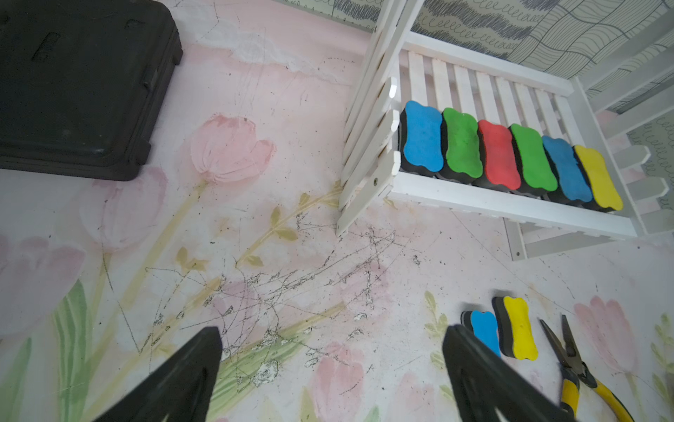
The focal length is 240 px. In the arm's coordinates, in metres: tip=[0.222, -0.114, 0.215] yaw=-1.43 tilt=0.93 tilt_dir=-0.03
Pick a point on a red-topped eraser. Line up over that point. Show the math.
Red-topped eraser: pixel (502, 173)
Spot straight below the gripper: (294, 329)
Gap right in the picture ~ 0.169 m
Gap up in the picture ~ 0.122 m
Picture right, in the arm's axes = (cos(yaw), sin(yaw)) = (cos(-1.43), sin(-1.43)) = (0.140, -0.990)
Picture up, in the arm's axes = (-sin(yaw), cos(yaw)) = (0.990, 0.140)
Move = gap right * picture right + gap up * picture up = 0.169 * (0.140, -0.990) + 0.122 * (0.990, 0.140) = (0.144, -0.150) m
Target = tip + move = (0.222, -0.114) + (0.144, -0.150) = (0.366, -0.264) m
Length of the move = sqrt(0.144**2 + (-0.150)**2) = 0.208 m
Lined up before the move (within 0.02 m)? 0.208 >= 0.02, so no
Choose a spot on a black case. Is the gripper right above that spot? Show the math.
Black case: pixel (90, 56)
Spot straight below the gripper: (294, 329)
Gap right in the picture ~ -0.253 m
Gap up in the picture ~ 0.262 m
Picture right, in the arm's axes = (cos(yaw), sin(yaw)) = (cos(-1.43), sin(-1.43)) = (0.140, -0.990)
Picture up, in the arm's axes = (-sin(yaw), cos(yaw)) = (0.990, 0.140)
Move = gap right * picture right + gap up * picture up = -0.253 * (0.140, -0.990) + 0.262 * (0.990, 0.140) = (0.224, 0.287) m
Target = tip + move = (0.222, -0.114) + (0.224, 0.287) = (0.446, 0.173) m
Length of the move = sqrt(0.224**2 + 0.287**2) = 0.364 m
Lined up (within 0.02 m)? 0.364 >= 0.02, so no
